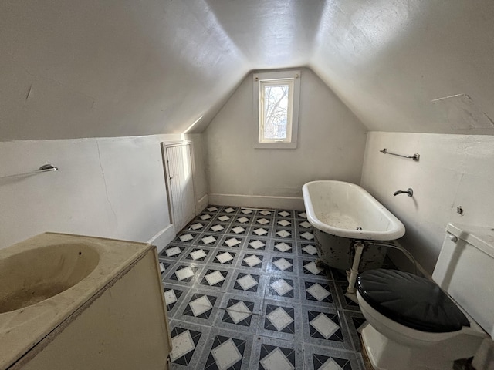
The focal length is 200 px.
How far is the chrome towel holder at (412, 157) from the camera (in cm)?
168.8
